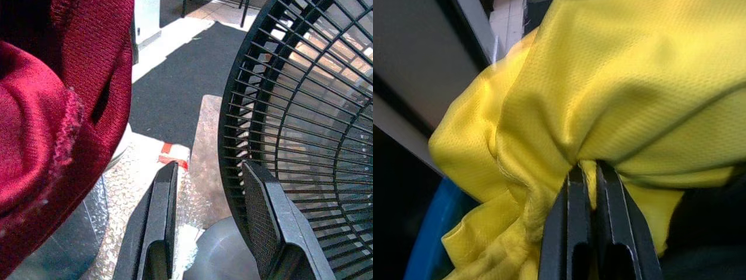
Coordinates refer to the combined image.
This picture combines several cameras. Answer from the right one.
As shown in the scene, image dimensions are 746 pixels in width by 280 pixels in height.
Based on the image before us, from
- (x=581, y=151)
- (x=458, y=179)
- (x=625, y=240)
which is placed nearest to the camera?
(x=625, y=240)

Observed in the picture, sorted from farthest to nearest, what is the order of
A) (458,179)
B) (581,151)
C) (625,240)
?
(458,179) > (581,151) > (625,240)

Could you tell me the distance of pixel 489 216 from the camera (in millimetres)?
121

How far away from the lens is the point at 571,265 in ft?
0.204

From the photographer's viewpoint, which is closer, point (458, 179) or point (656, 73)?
point (656, 73)

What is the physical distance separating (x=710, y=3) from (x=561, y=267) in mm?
99

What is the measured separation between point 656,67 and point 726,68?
0.068 ft

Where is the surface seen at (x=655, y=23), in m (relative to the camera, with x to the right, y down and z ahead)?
(0.035, -0.042, 0.088)

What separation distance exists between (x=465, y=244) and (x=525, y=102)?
75 mm

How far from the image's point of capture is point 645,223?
7.5cm

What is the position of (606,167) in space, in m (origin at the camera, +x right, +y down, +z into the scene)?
(0.018, 0.011, 0.094)

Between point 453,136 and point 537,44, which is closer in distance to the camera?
point 537,44

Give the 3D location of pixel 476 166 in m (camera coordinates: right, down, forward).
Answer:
(-0.038, 0.012, 0.112)

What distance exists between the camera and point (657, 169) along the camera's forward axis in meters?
0.096

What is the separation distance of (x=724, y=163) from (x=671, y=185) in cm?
2.2

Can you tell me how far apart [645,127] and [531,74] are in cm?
4.3

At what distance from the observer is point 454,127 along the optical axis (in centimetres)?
11.1

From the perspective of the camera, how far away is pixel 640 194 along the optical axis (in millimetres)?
108

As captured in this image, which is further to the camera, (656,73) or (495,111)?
(495,111)

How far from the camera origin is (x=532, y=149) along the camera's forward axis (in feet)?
0.316

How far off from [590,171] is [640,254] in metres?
0.036

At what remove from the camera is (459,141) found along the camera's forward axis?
0.355ft

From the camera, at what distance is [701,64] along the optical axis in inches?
3.02
